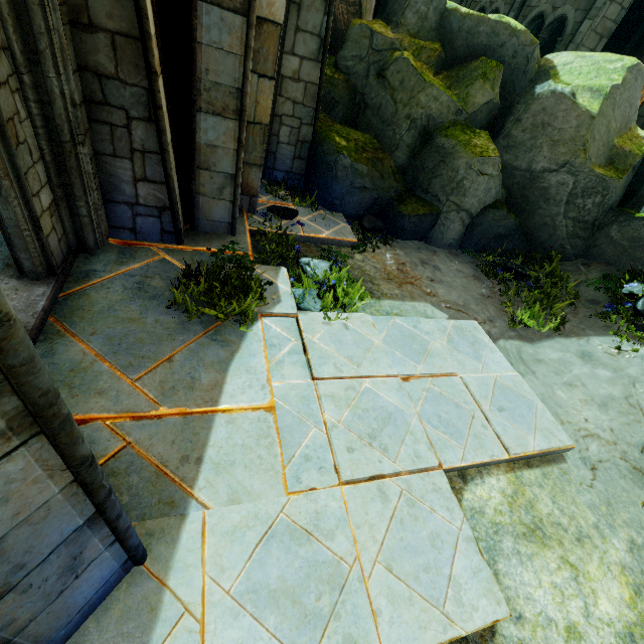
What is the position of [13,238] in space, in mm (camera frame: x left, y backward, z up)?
(2974, -3105, 801)

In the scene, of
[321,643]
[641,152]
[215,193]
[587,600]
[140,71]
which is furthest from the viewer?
[641,152]

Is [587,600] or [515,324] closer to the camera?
[587,600]

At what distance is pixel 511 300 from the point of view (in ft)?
21.7

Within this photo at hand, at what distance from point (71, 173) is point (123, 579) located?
12.5 feet

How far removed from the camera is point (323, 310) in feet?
15.4

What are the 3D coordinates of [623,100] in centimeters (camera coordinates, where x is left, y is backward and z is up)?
(-648, -693, 477)

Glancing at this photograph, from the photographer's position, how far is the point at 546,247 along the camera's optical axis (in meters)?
7.36

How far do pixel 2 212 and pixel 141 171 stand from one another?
156 centimetres

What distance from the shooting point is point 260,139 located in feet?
17.6

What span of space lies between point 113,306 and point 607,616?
5.81m

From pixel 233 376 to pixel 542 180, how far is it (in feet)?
24.4

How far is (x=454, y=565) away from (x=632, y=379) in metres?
4.66

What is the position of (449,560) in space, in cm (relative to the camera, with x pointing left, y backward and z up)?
(-108, -274, -203)

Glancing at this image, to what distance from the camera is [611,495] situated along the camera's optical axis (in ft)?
12.8

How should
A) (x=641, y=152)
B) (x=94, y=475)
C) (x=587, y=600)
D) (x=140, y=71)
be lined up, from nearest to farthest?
1. (x=94, y=475)
2. (x=587, y=600)
3. (x=140, y=71)
4. (x=641, y=152)

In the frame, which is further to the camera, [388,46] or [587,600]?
[388,46]

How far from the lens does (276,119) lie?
264 inches

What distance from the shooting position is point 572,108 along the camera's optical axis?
21.7ft

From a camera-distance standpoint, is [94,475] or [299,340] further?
[299,340]

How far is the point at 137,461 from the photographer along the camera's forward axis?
2.62m

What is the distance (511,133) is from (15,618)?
979 centimetres

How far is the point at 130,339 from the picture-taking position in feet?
11.2
